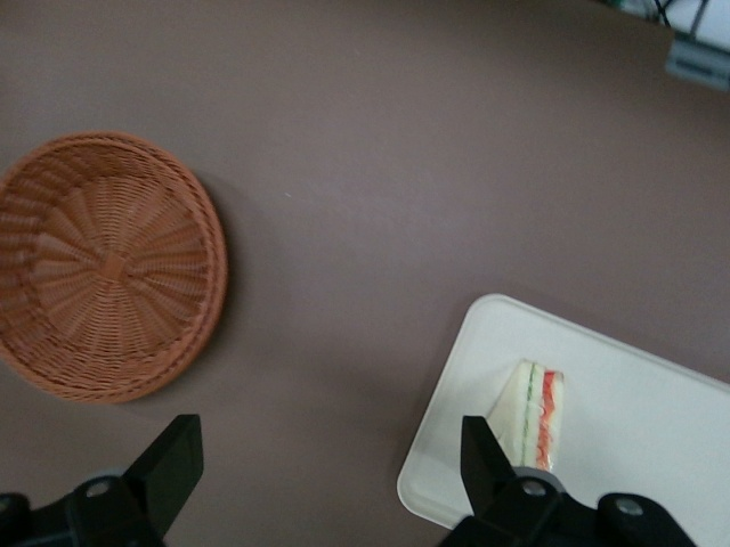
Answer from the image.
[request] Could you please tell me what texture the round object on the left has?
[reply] A woven wicker texture
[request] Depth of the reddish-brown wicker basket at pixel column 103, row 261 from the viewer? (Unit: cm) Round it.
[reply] about 51 centimetres
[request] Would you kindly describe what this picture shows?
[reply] A round brown wicker basket and a white tray holding a wrapped sandwich-like wedge sit on a grey-brown surface, with black gripper parts at the bottom edge.
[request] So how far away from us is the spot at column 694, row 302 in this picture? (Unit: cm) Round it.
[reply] about 48 centimetres
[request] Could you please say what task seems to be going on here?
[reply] A robot seems to be getting ready to move the sandwich-like item between the tray and the basket.
